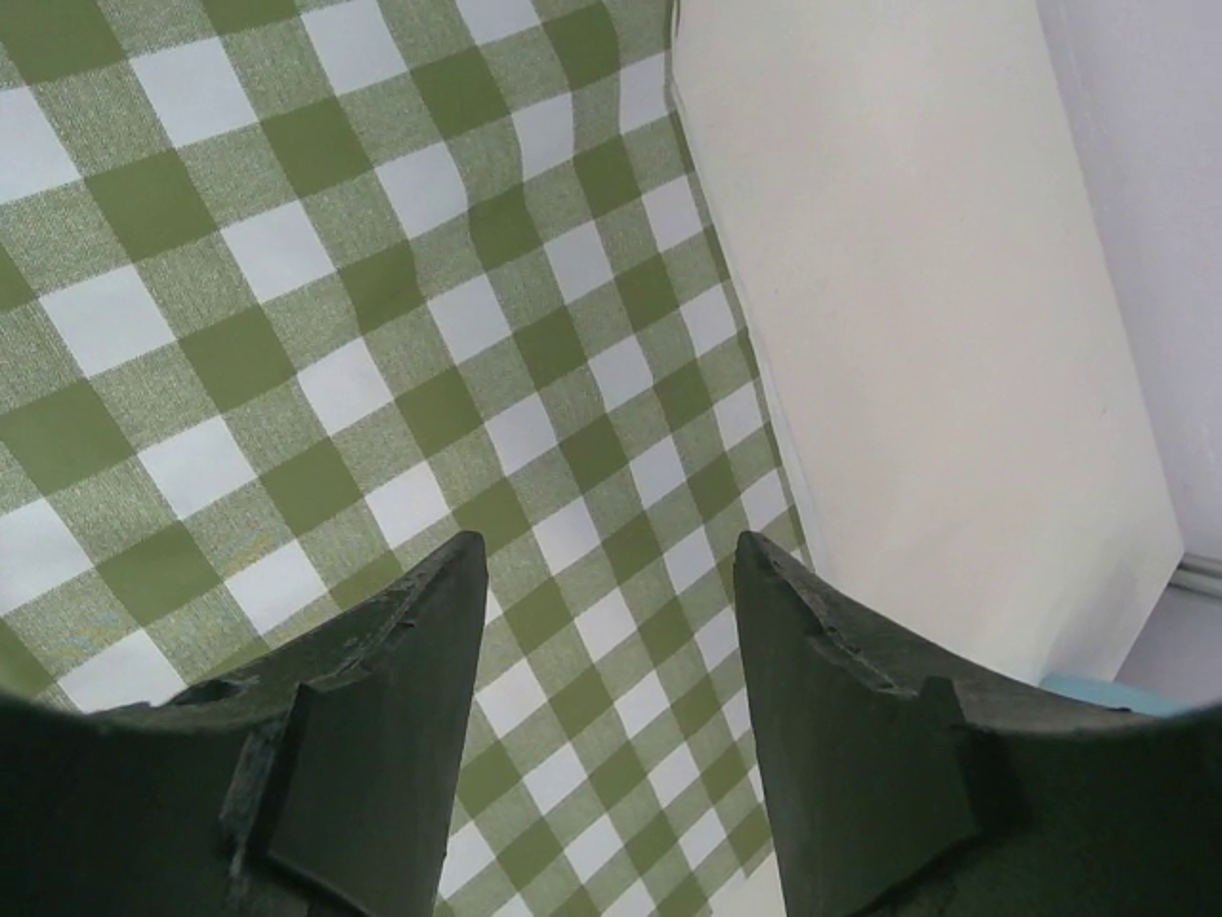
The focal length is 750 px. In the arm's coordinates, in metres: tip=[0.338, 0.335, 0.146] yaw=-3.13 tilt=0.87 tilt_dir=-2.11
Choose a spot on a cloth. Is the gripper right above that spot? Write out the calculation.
Cloth: at (367, 285)
Going straight down, the gripper lands at: (406, 444)
Offset right in the picture: about -0.010 m
Offset up in the picture: about 0.054 m
Picture right, in the arm's axes = (cos(yaw), sin(yaw)) = (cos(-3.13), sin(-3.13)) = (-1.000, -0.012)
Picture up, in the arm's axes = (-sin(yaw), cos(yaw)) = (0.012, -1.000)
Move = offset right * picture right + offset up * picture up = -0.010 * (-1.000, -0.012) + 0.054 * (0.012, -1.000) = (0.011, -0.054) m
Goal = tip + move = (0.338, 0.335) + (0.011, -0.054) = (0.349, 0.281) m
Length of the move = sqrt(0.011^2 + (-0.054)^2) = 0.055 m
Lined up (within 0.02 m)? 0.055 >= 0.02, so no
